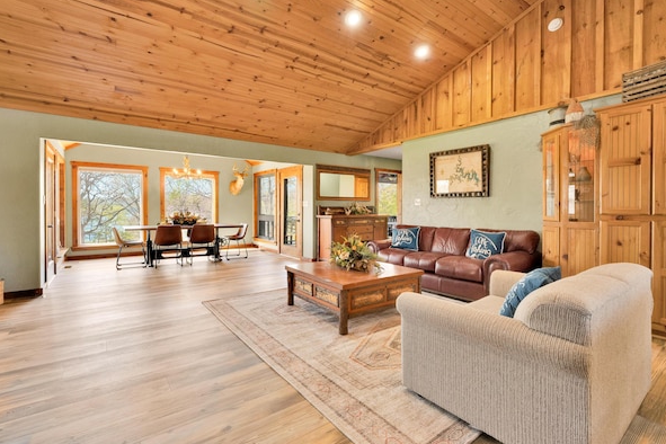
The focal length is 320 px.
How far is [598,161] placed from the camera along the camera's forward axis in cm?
324

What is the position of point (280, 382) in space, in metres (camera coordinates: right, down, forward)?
(-0.35, 1.05, 2.13)

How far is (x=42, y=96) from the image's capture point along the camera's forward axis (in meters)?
3.85

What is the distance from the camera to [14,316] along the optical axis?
130 inches

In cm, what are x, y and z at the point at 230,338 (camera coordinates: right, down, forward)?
(-90, 101, 280)

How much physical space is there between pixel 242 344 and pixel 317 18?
3581mm

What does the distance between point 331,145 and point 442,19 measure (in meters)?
3.28

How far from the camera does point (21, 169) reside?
13.0 ft

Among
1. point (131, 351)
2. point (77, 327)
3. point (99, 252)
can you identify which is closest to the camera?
point (131, 351)

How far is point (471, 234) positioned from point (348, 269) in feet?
7.03

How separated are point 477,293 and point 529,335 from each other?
2577 millimetres

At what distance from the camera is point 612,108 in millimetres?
3099

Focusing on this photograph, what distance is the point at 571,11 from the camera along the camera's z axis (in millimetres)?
3977

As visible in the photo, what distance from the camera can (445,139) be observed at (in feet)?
17.7

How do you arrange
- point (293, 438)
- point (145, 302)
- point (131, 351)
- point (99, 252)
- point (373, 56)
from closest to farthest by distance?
point (293, 438) < point (131, 351) < point (145, 302) < point (373, 56) < point (99, 252)

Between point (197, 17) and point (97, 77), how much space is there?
154 centimetres

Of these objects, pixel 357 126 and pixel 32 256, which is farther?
pixel 357 126

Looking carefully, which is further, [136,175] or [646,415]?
[136,175]

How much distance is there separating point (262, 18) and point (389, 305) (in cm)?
338

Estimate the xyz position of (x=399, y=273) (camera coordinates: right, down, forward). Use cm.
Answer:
(67, 52, 333)

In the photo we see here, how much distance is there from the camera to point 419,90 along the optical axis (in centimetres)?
558

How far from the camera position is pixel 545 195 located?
3898 mm

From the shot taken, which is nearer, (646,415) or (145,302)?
(646,415)
